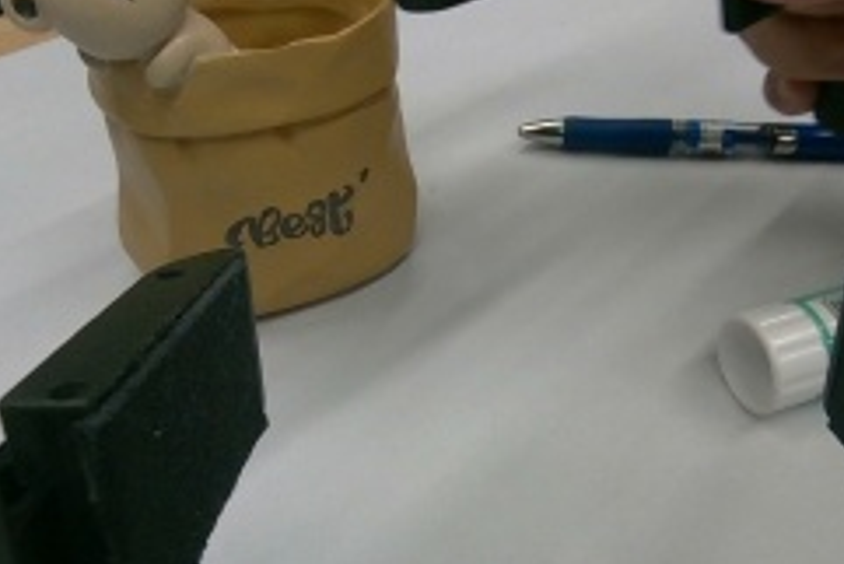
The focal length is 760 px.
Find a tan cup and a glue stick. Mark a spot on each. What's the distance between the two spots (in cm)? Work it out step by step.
Tan cup: pixel (264, 169), depth: about 18.2 cm
Glue stick: pixel (775, 341), depth: about 17.6 cm
Gap in the image plane: about 12.7 cm
Depth gap = 18.2 - 17.6 = 0.6 cm
Straight-line distance = sqrt(gap in the image plane^2 + depth gap^2) = sqrt(12.7^2 + 0.6^2) = 12.7 cm
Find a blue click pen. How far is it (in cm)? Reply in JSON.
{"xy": [646, 138], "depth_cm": 26.7}
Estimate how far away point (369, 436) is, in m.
0.188
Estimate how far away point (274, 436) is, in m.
0.189
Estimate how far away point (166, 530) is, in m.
0.070
